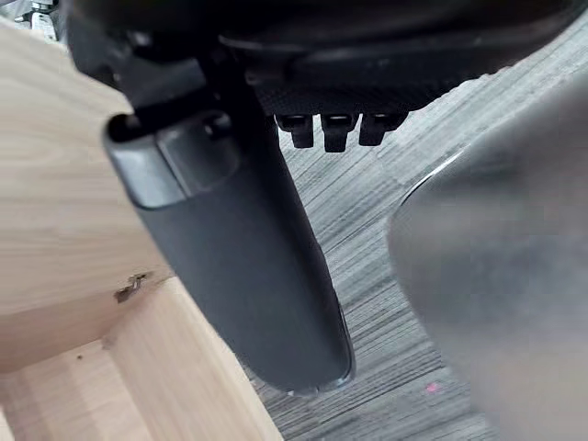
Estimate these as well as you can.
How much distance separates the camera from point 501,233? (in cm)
That's 11.9 centimeters.

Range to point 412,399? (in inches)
Close to 21.5 inches.

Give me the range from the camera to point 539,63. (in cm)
50.7 centimeters.

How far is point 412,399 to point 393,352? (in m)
My estimate is 0.092 meters.

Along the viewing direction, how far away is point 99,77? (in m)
About 0.046 meters.

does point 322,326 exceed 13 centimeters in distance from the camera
No

